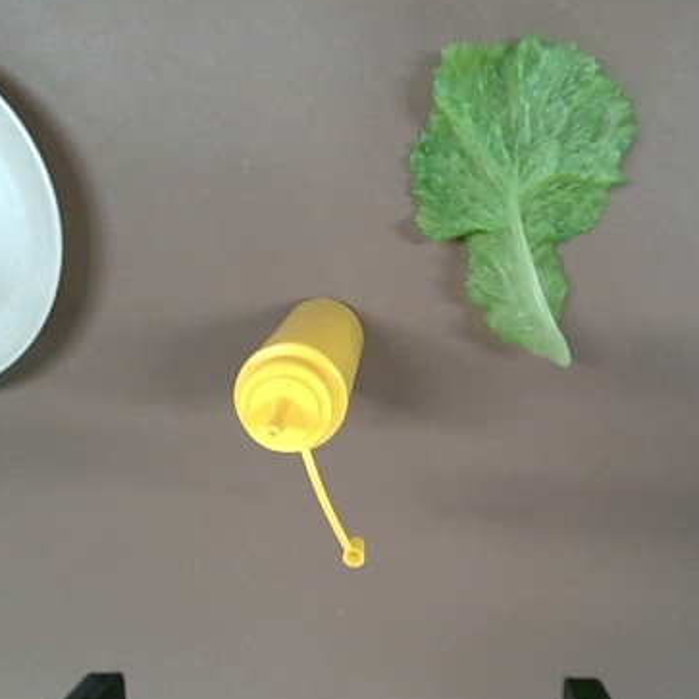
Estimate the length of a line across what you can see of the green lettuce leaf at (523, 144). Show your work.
True span ≈ 14.1 cm
Edge pixels: (476, 305), (554, 43)
Apparent span = √((554 - 476)² + (305 - 43)²) = 273 px
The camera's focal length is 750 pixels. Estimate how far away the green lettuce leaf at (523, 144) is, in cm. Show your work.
Depth = focal length · true span / apparent span = 750 · 14.1 / 273 = 38.7 cm
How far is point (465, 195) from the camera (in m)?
0.406
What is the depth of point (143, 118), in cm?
40.6
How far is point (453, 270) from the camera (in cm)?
43.1
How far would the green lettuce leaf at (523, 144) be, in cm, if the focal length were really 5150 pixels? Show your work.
Depth = focal length · true span / apparent span = 5150 · 14.1 / 273 = 266.0 cm
